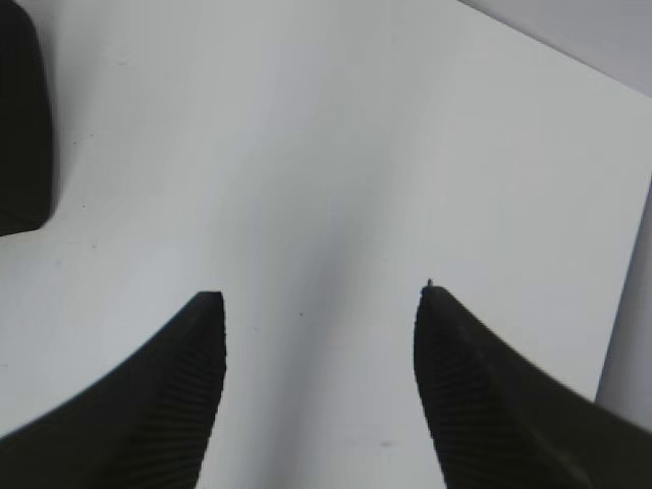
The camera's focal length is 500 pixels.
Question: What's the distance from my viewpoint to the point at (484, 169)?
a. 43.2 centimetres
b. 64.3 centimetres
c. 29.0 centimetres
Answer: a

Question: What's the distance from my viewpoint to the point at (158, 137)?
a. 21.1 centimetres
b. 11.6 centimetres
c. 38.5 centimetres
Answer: c

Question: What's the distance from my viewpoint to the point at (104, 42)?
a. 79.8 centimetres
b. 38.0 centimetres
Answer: b

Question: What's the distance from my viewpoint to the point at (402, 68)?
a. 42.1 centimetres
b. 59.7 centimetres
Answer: a

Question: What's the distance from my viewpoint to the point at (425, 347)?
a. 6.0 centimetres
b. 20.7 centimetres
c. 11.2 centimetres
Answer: c

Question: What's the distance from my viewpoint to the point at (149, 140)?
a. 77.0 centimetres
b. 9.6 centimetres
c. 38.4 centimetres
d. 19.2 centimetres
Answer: c

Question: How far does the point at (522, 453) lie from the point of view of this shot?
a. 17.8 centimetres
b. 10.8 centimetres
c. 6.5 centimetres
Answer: c

